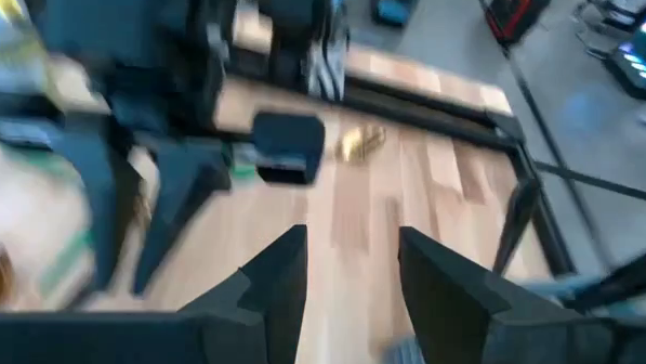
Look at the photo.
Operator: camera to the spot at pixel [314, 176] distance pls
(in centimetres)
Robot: ~23.3 cm
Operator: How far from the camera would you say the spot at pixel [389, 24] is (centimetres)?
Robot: ~232.3 cm
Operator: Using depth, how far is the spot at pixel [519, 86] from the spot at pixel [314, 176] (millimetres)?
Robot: ~2526 mm
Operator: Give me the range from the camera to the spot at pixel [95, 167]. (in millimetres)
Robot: ~169 mm
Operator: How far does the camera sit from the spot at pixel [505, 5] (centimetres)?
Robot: ~261.9 cm
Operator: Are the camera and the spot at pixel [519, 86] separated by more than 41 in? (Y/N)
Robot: Y
